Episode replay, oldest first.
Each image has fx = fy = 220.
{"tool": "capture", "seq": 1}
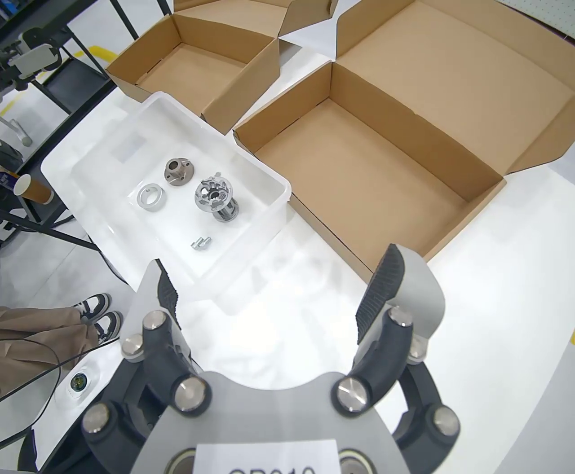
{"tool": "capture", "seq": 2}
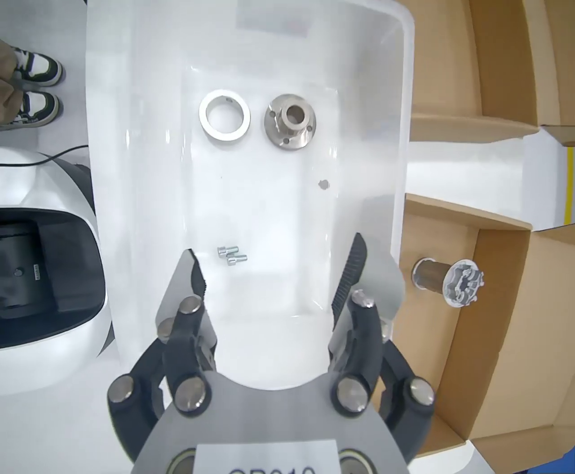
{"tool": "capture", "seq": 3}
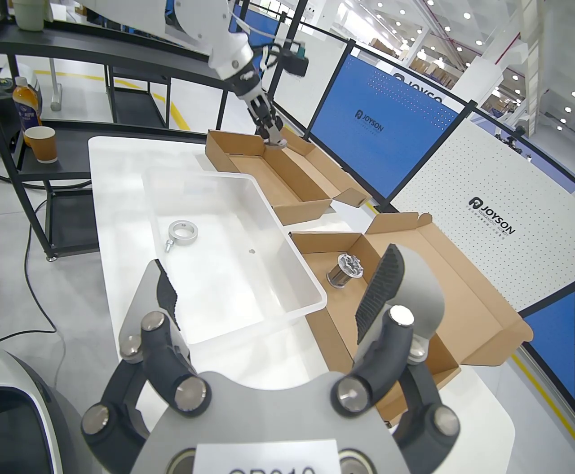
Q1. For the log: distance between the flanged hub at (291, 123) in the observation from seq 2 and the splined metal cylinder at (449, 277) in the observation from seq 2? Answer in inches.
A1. 9.7 inches

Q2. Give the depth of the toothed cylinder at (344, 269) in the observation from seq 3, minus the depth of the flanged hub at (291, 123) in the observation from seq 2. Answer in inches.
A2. 7.9 inches

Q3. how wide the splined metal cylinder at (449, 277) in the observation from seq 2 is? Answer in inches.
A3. 1.8 inches

